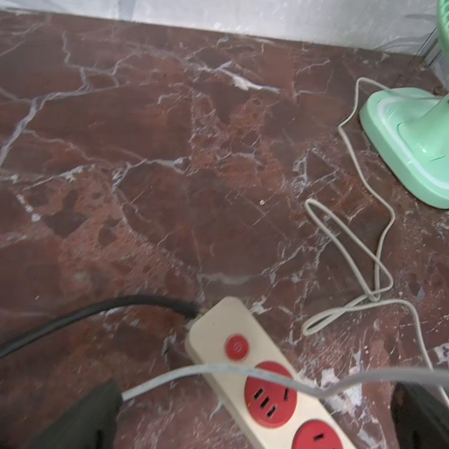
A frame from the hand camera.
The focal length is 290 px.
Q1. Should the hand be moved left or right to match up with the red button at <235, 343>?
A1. left

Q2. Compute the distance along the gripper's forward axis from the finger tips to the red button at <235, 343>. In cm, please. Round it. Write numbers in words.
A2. eight centimetres

